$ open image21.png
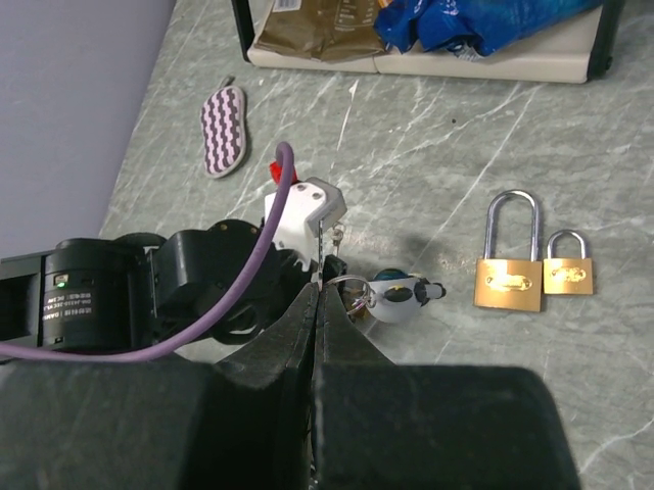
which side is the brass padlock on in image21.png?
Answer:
Right
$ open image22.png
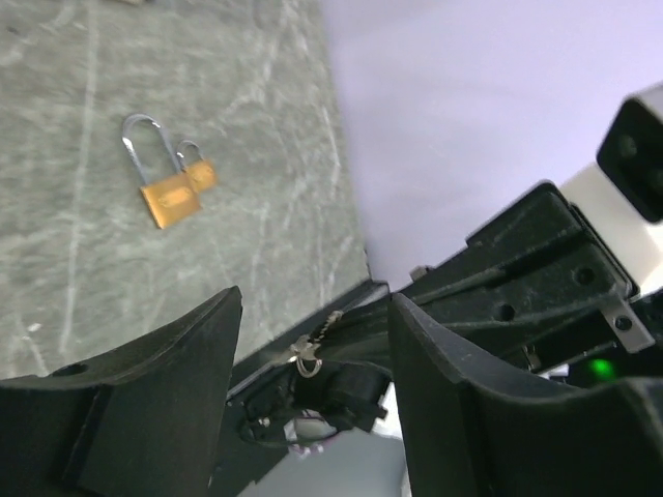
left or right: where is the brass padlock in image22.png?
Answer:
Left
